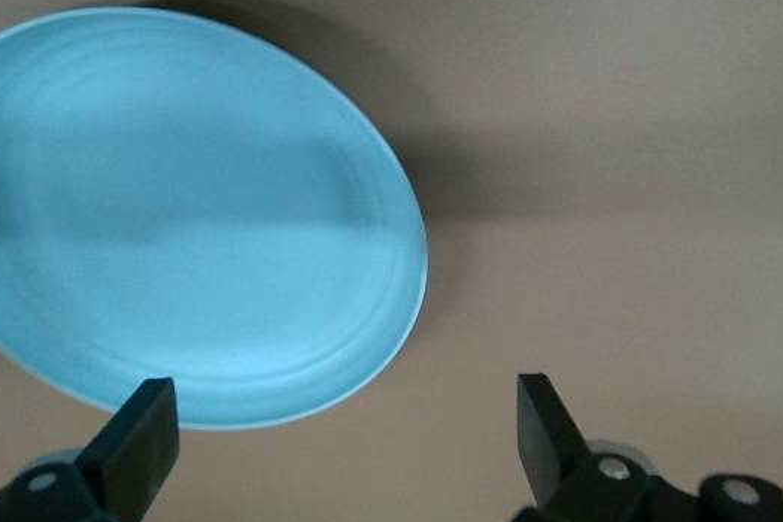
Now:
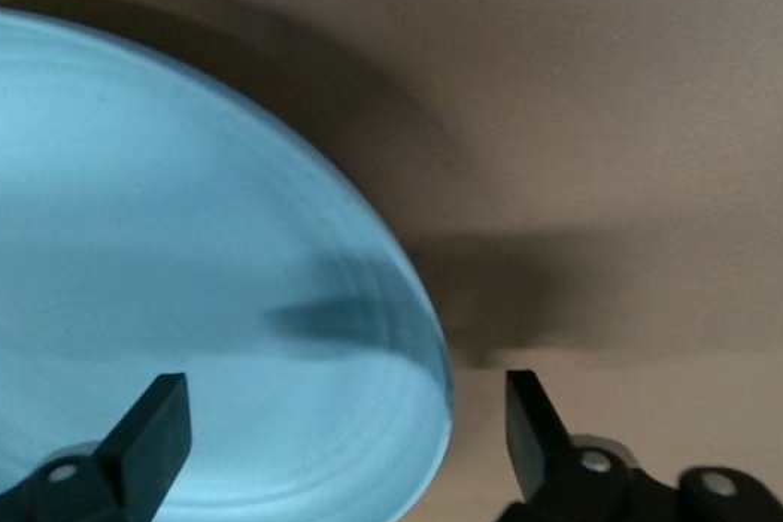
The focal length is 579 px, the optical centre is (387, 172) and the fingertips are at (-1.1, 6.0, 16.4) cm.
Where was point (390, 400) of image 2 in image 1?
[380, 285]
